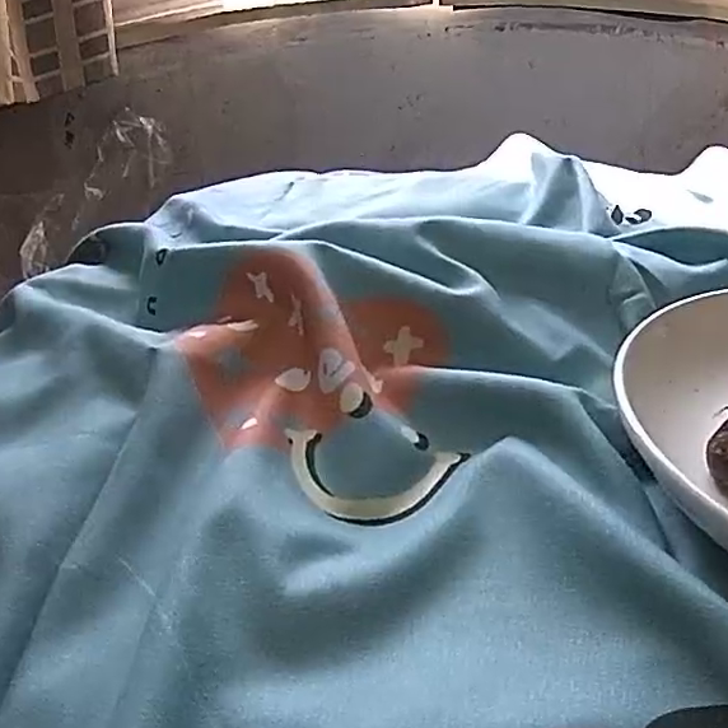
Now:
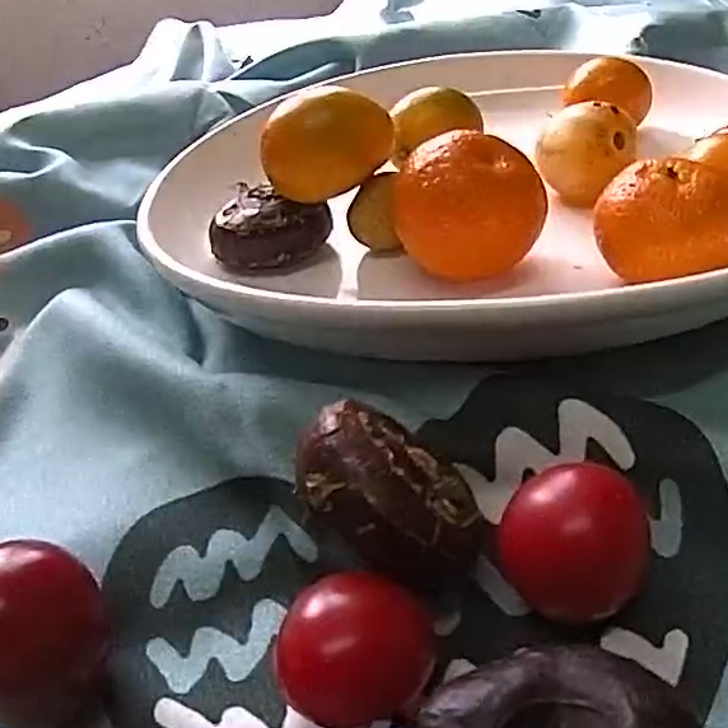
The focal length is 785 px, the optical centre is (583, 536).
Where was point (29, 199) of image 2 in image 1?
[452, 316]
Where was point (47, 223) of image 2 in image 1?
[474, 350]
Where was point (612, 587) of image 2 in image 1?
out of view
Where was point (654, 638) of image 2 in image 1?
out of view
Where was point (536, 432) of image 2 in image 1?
out of view
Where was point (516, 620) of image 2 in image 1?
out of view
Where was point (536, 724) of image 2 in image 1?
out of view
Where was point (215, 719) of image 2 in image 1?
out of view
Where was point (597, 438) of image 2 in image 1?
out of view
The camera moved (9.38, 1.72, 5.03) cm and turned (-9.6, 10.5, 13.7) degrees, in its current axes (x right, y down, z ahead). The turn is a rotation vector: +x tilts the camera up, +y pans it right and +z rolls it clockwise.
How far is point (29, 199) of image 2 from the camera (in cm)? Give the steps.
In image 1: (452, 316)
Lens distortion: too large to triangulate
Estimated depth ≈ 25.5 cm
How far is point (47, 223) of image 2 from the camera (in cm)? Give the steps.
In image 1: (474, 350)
Lens distortion: too large to triangulate
Estimated depth ≈ 26.0 cm
